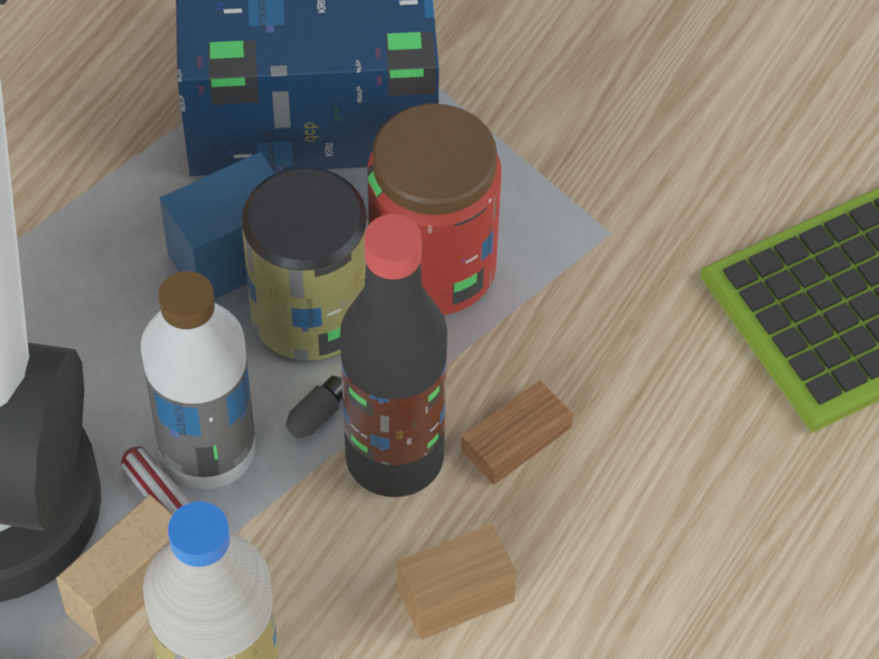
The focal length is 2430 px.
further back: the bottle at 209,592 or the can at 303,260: can
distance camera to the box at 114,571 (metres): 1.4
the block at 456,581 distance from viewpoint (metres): 1.4
